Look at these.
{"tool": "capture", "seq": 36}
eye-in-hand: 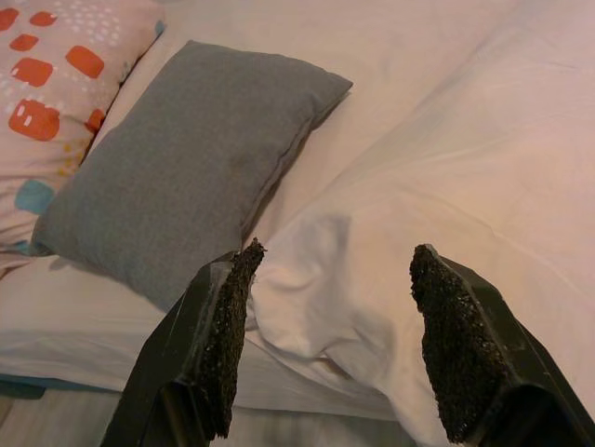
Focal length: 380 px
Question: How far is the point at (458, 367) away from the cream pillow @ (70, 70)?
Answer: 77.1 centimeters

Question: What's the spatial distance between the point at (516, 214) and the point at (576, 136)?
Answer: 7.3 centimeters

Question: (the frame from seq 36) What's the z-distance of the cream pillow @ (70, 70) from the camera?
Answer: 65.1 centimeters

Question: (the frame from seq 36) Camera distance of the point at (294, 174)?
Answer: 51.3 centimeters

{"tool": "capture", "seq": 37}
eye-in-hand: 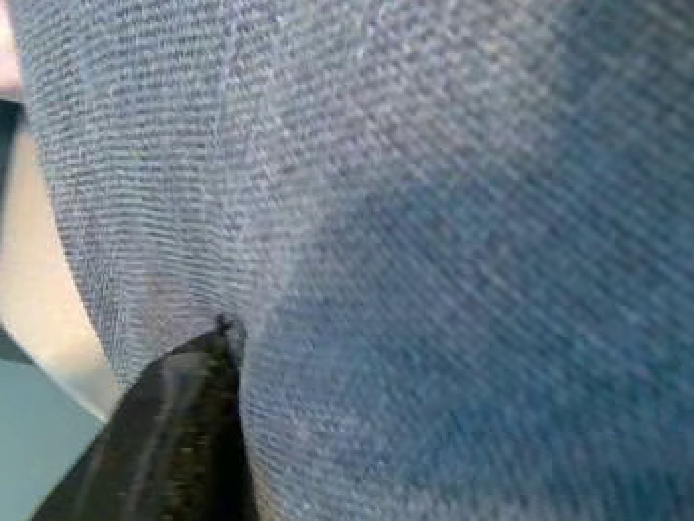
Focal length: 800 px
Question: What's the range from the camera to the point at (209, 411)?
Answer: 7.9 centimeters

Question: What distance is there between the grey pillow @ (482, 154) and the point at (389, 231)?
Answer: 0.9 centimeters

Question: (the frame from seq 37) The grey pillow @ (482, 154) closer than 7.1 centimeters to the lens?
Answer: yes

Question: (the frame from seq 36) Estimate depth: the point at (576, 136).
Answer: 25.7 centimeters

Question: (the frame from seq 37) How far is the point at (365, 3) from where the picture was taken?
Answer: 6.1 centimeters

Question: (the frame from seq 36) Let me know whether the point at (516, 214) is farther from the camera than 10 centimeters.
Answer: yes

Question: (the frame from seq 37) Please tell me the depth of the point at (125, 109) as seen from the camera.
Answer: 10.0 centimeters

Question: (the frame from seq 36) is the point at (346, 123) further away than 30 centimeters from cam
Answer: yes

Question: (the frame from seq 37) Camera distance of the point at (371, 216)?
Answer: 6.2 centimeters

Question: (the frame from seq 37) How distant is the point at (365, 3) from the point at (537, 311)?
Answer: 2.6 centimeters

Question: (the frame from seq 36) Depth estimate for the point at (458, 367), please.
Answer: 8.3 centimeters

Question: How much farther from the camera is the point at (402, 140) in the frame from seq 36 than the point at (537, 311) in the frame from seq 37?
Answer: 27.7 centimeters

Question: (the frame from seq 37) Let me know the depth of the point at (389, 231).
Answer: 6.1 centimeters

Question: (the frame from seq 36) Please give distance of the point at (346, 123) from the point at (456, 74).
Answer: 20.0 centimeters

